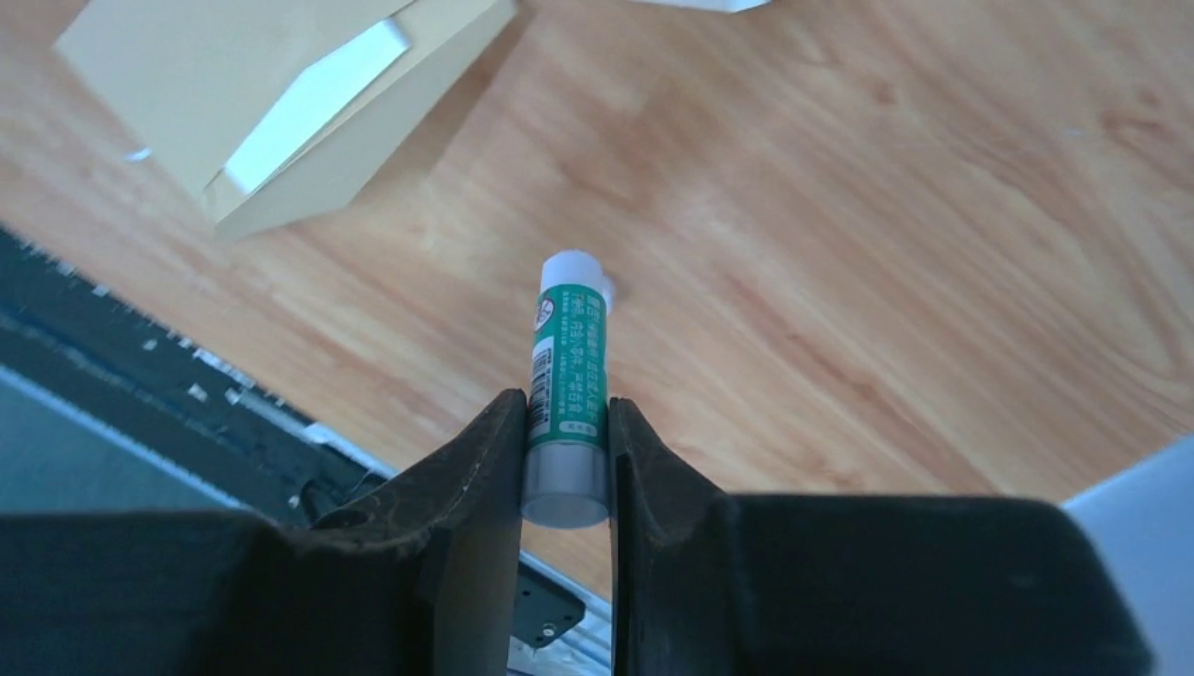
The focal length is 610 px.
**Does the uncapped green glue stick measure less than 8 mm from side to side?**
no

